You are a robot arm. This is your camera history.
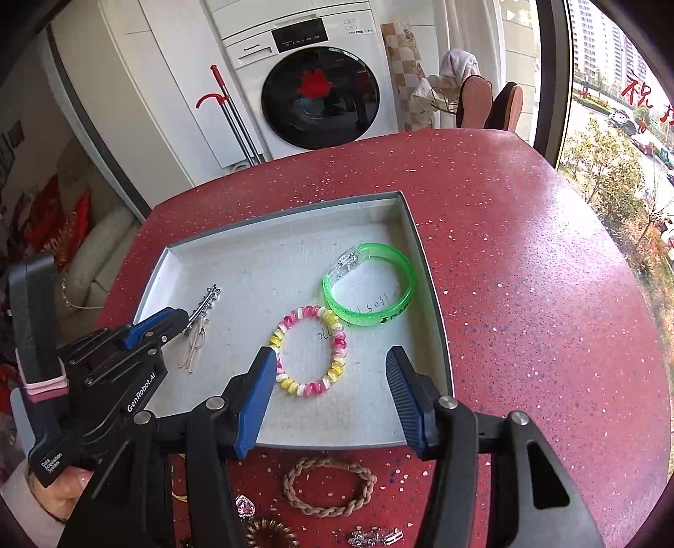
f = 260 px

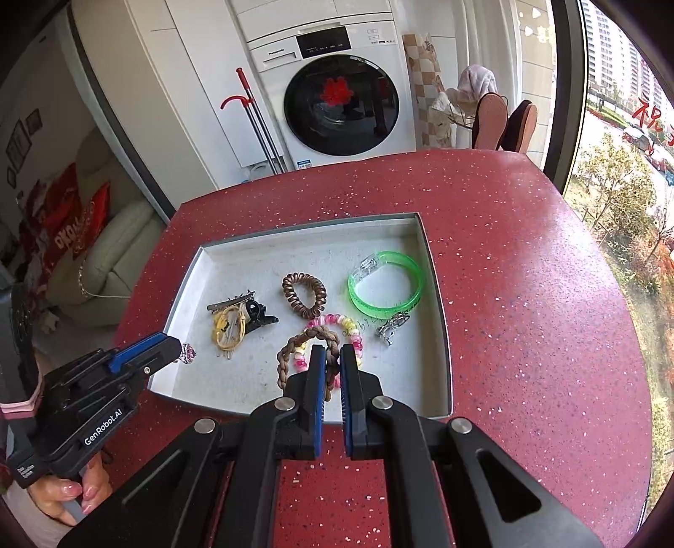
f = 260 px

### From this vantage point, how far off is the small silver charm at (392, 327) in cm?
22.2 cm

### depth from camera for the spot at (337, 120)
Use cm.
96.4 cm

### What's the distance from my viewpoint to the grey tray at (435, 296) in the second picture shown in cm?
21.3 cm

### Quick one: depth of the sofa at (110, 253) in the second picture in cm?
74.3 cm

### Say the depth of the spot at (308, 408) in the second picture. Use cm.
7.9 cm

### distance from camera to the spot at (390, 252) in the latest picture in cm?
26.3 cm

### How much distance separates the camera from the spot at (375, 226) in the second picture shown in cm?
28.5 cm

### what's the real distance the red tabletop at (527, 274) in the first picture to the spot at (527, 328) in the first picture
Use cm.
5.5 cm

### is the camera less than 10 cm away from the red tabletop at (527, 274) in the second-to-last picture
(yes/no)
no

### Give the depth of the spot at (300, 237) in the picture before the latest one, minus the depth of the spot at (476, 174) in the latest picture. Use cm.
-6.8 cm

